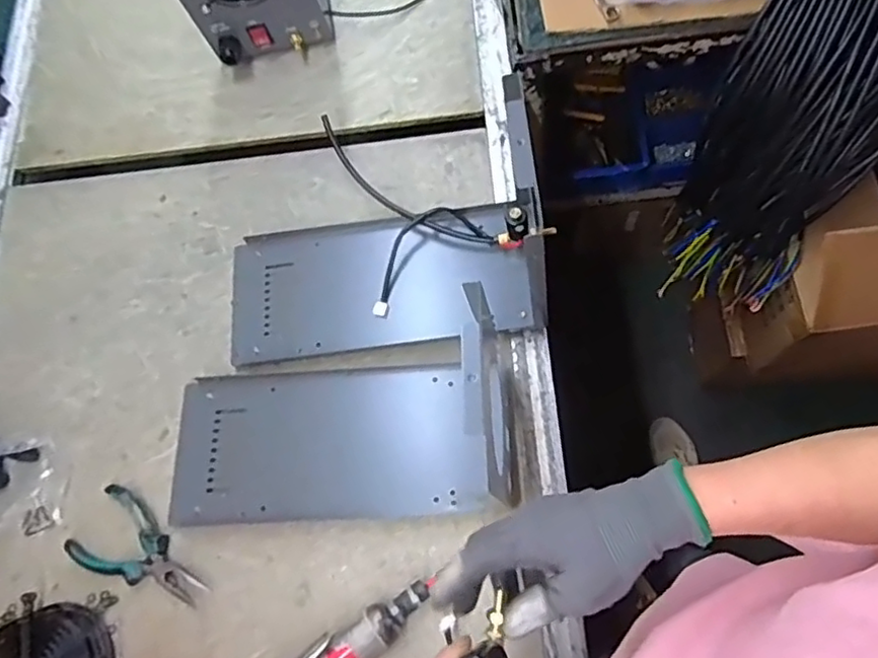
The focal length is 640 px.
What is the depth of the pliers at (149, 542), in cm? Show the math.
Edges: (64, 542), (208, 590)
Real size parallel to the image plane ≈ 14.6 cm
Apparent size = √((208 - 64)² + (590 - 542)²) = 152 px
Distance = focal length · real size / apparent size = 640 · 14.6 / 152 = 61.5 cm
